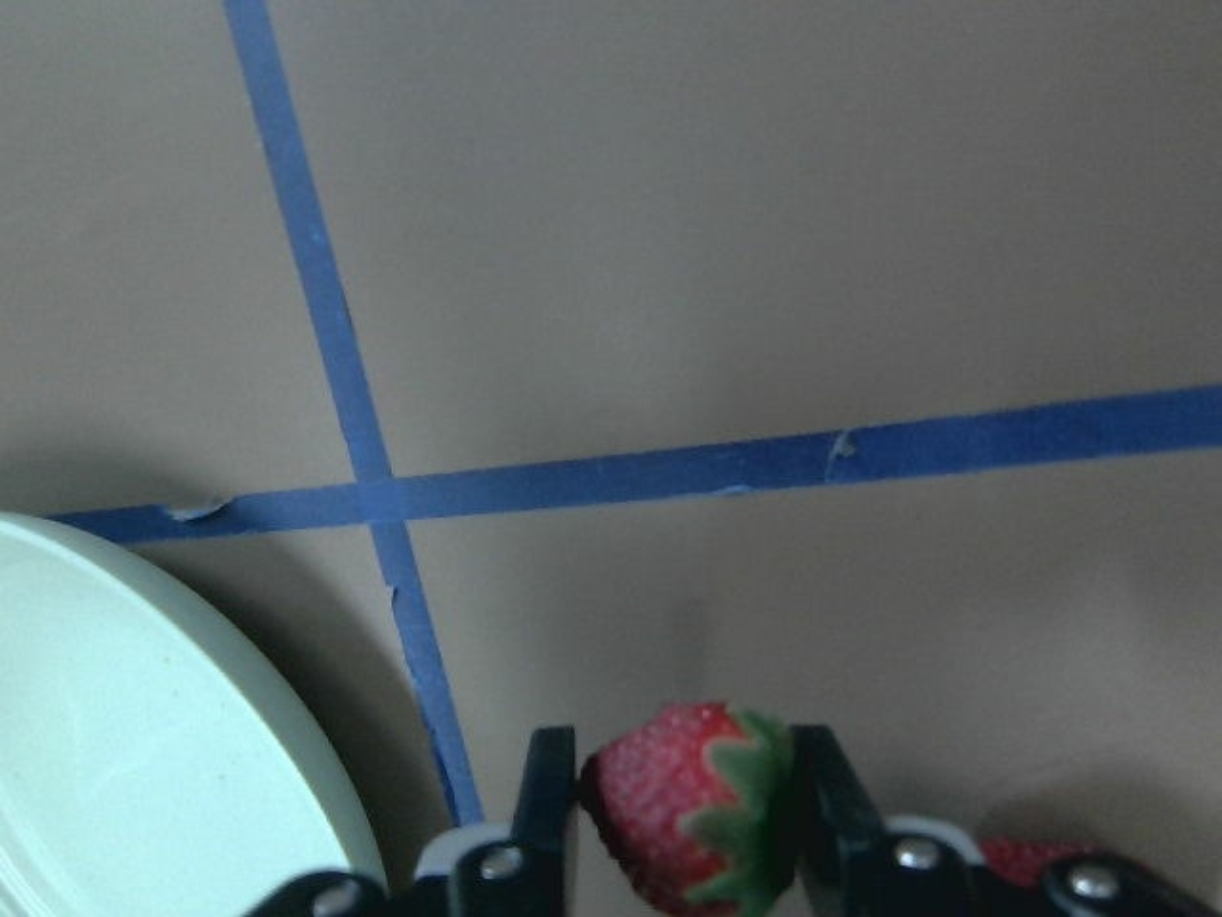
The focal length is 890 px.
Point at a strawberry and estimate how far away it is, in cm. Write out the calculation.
Pixel: (684, 797)
Edges: (589, 810), (791, 810)
Size in the image = 791 - 589 = 202 px
True size ≈ 3.0 cm
Depth = focal length × true size / size in the image = 890 × 3.0 / 202 = 13.2 cm
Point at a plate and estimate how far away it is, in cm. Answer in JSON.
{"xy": [176, 784], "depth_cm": 23.6}
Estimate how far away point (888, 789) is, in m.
0.17
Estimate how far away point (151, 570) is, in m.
0.19
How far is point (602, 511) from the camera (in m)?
0.17
